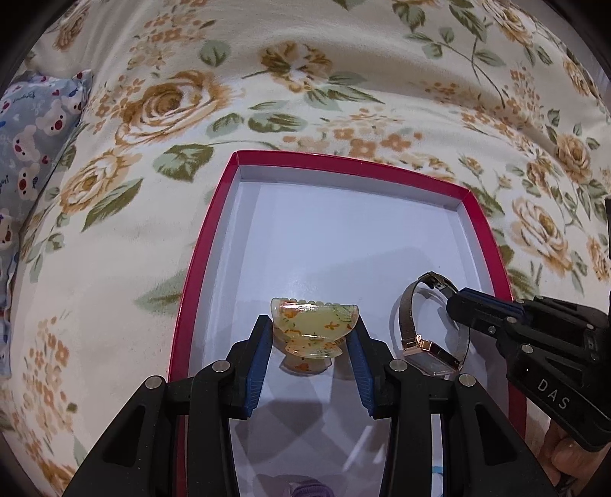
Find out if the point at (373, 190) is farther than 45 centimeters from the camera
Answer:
No.
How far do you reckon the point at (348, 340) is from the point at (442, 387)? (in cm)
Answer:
5.2 centimeters.
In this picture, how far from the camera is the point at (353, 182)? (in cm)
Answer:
18.3 centimeters.
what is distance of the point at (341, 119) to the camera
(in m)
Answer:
0.248 meters.
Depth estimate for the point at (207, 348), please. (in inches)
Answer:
4.6 inches.
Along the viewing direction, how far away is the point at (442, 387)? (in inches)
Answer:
2.6 inches.
